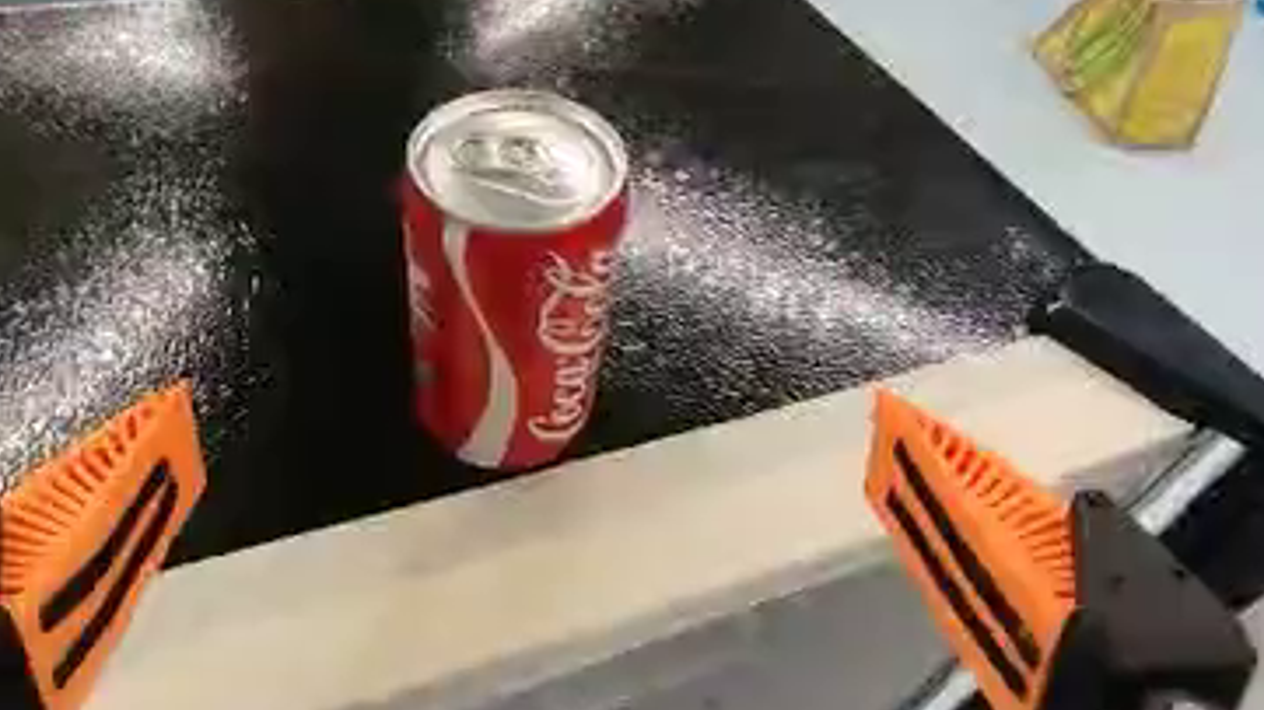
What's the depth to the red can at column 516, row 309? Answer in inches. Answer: 8.2
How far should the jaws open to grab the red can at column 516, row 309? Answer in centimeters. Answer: 5.2
